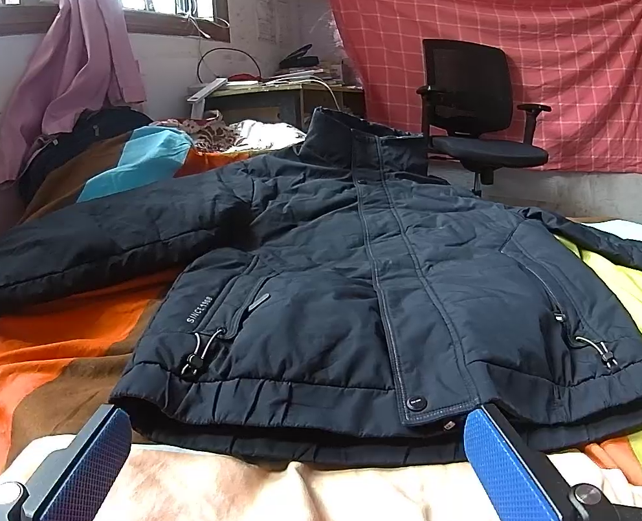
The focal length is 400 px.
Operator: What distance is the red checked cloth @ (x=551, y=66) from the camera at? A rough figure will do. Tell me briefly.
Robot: Looks like 65 inches.
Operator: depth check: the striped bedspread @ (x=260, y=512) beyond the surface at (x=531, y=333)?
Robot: Nope.
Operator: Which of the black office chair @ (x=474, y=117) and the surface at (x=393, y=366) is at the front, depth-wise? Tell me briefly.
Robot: That's the surface at (x=393, y=366).
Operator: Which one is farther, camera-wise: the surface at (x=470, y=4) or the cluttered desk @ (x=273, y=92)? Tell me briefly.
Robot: Probably the surface at (x=470, y=4).
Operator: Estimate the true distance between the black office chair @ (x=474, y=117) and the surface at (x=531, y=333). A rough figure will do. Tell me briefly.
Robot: Approximately 68 inches.
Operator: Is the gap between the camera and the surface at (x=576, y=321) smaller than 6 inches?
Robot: Nope.
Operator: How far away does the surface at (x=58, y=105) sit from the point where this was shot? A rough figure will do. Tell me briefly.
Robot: I'd say 26 inches.
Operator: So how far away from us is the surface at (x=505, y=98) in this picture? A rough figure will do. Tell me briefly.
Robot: About 67 inches.
